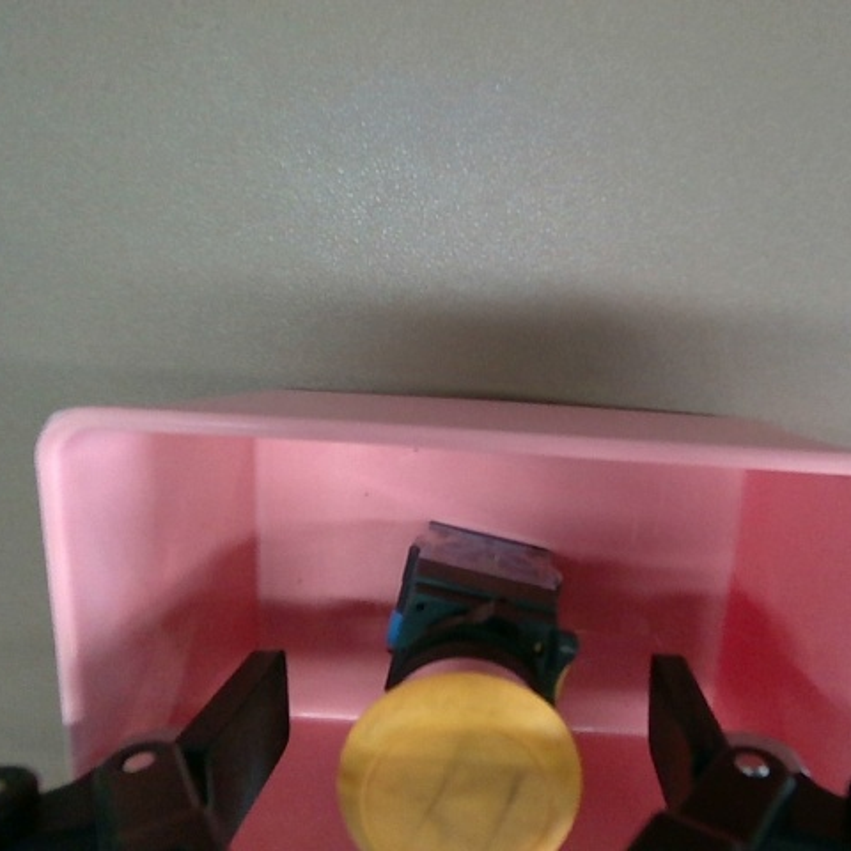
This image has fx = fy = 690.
1. What's the left-right and up-down distance between where the gripper is pointing and the pink bin at (226, 527), in centimetres?
Left by 5.8 centimetres / up by 3.7 centimetres.
2. what is distance of the yellow button at (463, 761) to the camera
In centimetres, please.
10.5 centimetres.
